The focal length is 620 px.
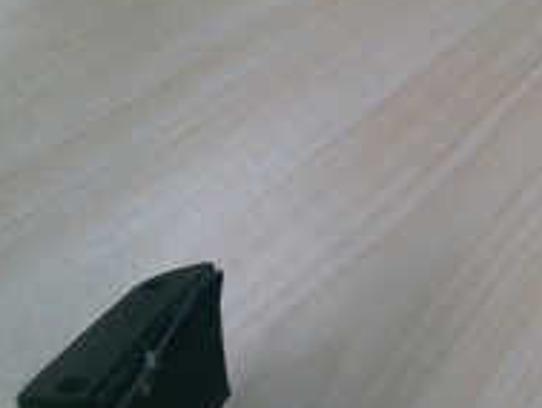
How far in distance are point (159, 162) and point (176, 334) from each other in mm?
74

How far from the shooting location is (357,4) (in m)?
0.19

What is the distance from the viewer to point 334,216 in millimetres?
152

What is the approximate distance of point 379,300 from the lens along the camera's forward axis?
0.468 feet

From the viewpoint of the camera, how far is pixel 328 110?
6.57 inches

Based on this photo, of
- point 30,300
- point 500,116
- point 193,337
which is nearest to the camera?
point 193,337

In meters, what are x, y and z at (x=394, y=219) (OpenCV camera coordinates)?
(0.031, 0.004, 0.154)

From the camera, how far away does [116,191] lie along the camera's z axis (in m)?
0.15

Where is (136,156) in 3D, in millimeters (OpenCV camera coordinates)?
(-30, -10, 152)

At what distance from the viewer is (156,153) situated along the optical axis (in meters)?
0.15

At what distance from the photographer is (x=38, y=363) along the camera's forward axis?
128 mm

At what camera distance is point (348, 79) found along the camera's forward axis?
17.3 cm

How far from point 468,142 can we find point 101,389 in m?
0.13

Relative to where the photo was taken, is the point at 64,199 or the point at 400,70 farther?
the point at 400,70

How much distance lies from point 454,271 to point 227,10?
93 millimetres

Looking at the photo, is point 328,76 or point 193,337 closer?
point 193,337

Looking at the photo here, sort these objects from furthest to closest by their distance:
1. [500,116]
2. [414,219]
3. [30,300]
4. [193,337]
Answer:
1. [500,116]
2. [414,219]
3. [30,300]
4. [193,337]

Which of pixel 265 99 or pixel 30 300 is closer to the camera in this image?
pixel 30 300

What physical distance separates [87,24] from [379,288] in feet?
0.32

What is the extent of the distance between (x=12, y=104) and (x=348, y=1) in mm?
94

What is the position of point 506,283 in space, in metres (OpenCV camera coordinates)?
(0.059, 0.020, 0.149)

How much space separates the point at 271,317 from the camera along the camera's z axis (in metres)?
0.14
